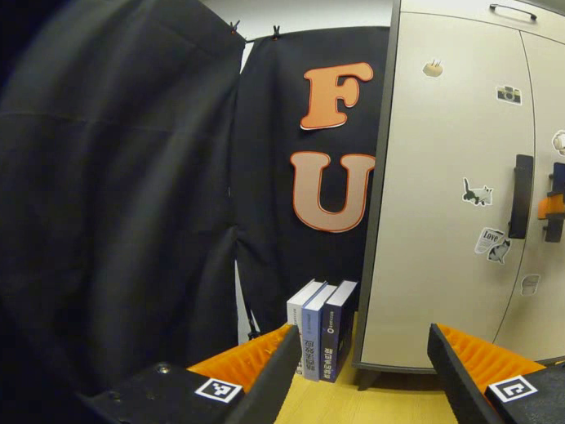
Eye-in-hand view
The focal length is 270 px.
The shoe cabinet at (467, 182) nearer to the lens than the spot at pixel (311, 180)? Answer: Yep.
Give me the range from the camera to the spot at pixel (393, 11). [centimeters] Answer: ~36.0 centimeters.
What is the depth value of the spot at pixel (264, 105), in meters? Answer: ~1.107 meters.
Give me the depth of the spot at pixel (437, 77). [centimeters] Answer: ~34.0 centimeters.
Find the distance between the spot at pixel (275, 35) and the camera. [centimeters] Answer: ~109.4 centimeters.
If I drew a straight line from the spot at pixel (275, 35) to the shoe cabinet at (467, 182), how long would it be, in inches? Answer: ~51.4 inches.
